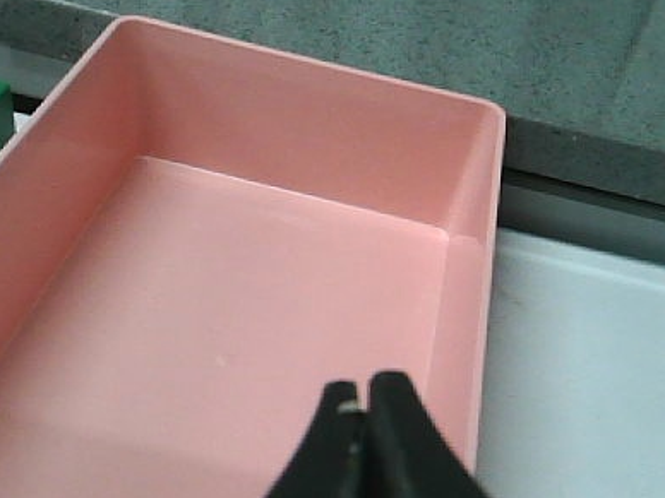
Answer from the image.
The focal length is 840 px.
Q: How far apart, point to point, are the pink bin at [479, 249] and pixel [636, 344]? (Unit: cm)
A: 15.3 cm
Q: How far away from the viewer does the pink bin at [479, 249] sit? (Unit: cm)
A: 43.0 cm
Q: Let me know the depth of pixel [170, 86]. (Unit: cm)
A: 52.4 cm
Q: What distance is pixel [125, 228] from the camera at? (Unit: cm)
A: 51.5 cm
